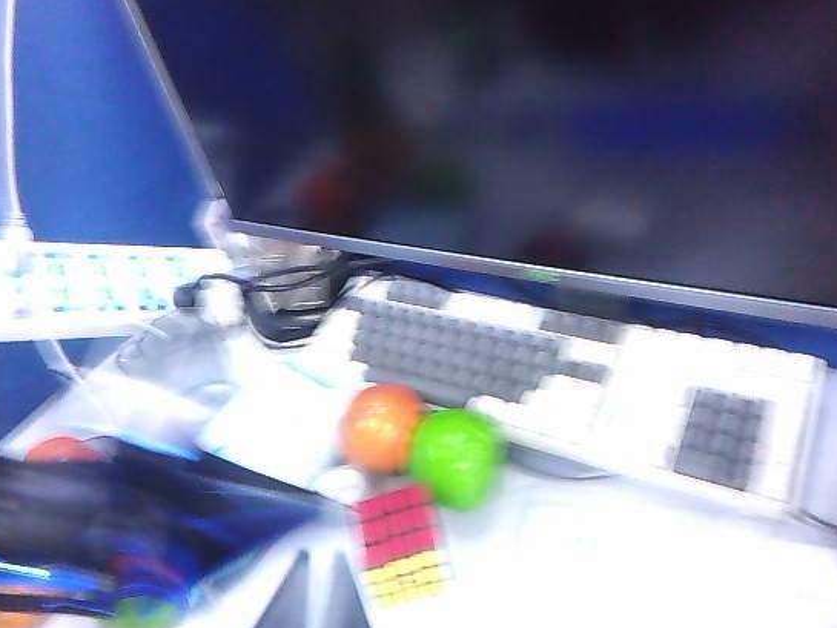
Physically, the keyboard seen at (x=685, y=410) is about 0.439 meters in length.
